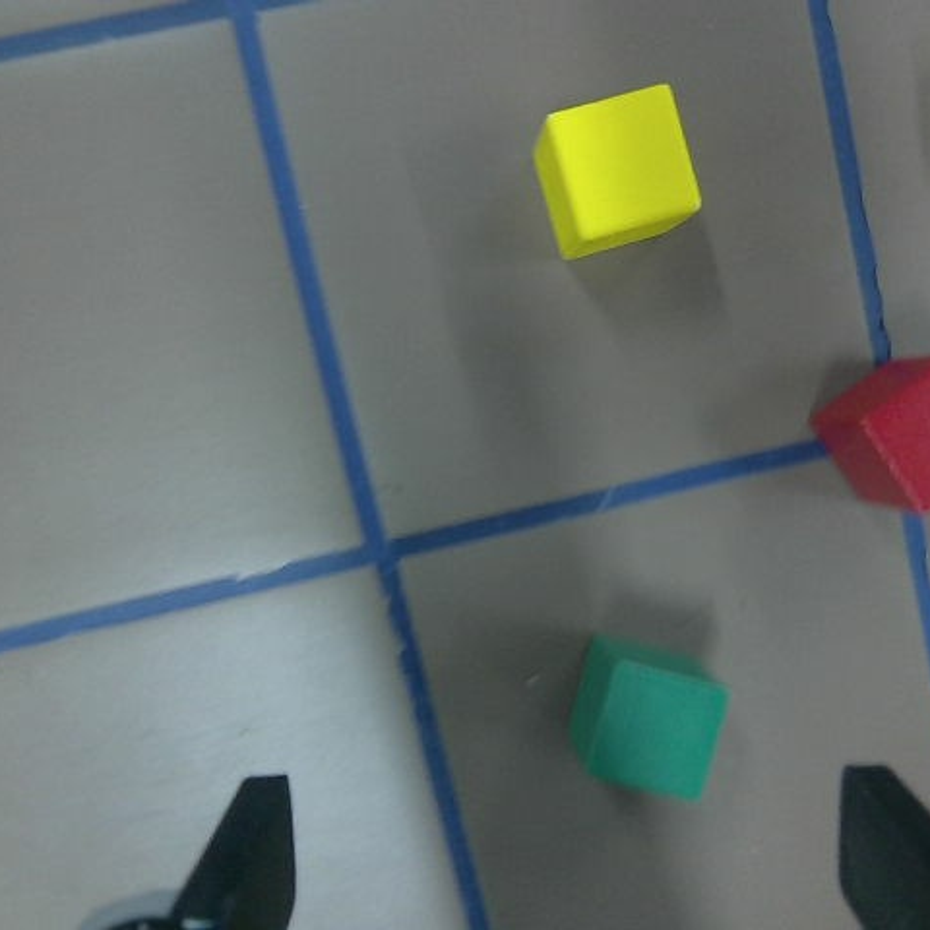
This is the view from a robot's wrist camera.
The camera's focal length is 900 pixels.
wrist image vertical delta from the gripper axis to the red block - 4.8cm up.
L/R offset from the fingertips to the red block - 15.6cm to the right.
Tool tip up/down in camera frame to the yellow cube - Up.
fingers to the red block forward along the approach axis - 20.8cm.
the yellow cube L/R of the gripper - Right.
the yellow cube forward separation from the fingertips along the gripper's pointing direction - 20.1cm.
